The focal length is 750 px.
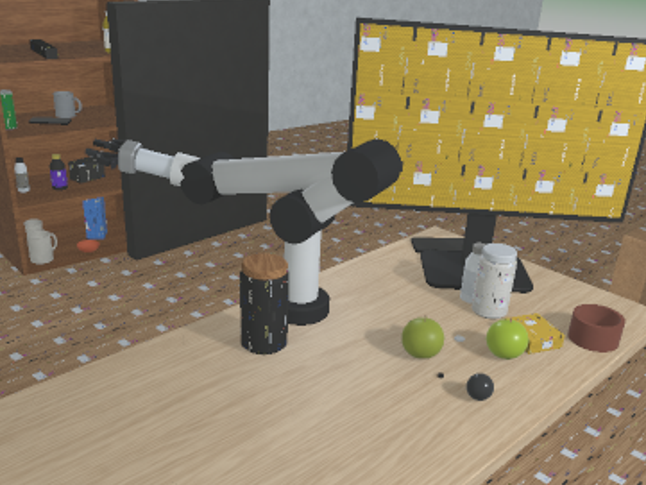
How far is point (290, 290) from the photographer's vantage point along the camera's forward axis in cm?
131.7

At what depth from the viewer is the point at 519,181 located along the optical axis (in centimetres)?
147.0

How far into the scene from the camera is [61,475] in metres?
0.94

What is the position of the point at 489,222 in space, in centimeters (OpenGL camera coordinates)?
(34.0, 4.0, -151.7)

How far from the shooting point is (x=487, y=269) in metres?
1.34

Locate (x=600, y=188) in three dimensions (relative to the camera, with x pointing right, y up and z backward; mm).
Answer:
(550, 106, -1472)

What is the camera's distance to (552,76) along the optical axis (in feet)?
4.56

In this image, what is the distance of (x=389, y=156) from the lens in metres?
1.19

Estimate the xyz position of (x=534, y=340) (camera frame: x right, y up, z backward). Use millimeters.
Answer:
(363, -168, -1255)

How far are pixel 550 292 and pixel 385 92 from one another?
51.6 centimetres

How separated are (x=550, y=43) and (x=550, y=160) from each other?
0.710 ft

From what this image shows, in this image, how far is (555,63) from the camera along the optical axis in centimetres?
138.0

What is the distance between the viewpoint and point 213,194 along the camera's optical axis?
1.42 m

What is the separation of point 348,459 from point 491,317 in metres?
0.49

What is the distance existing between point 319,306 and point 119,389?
14.75 inches

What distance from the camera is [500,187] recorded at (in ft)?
4.84
